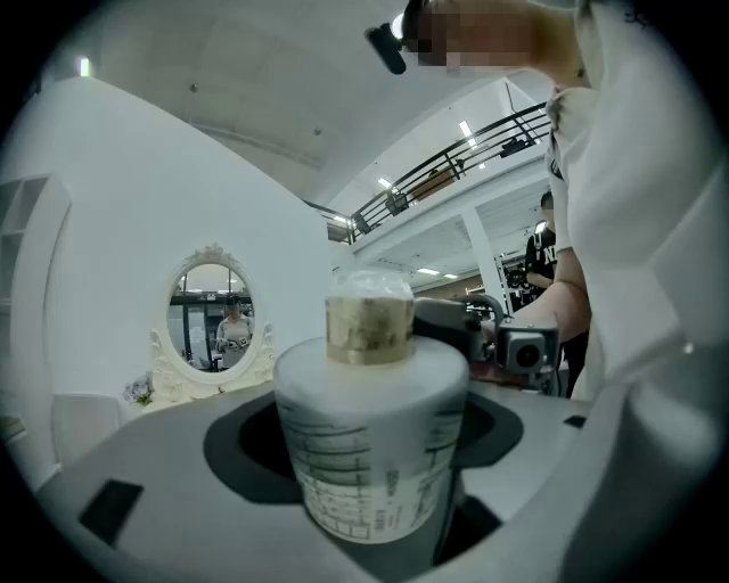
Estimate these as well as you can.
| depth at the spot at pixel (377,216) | 3.7 meters |
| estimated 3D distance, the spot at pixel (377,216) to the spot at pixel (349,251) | 1.0 meters |
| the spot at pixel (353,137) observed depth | 3.1 meters |
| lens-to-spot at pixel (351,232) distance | 3.9 meters |
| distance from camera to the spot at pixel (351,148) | 3.4 meters |
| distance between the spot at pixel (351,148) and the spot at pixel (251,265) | 4.1 meters |
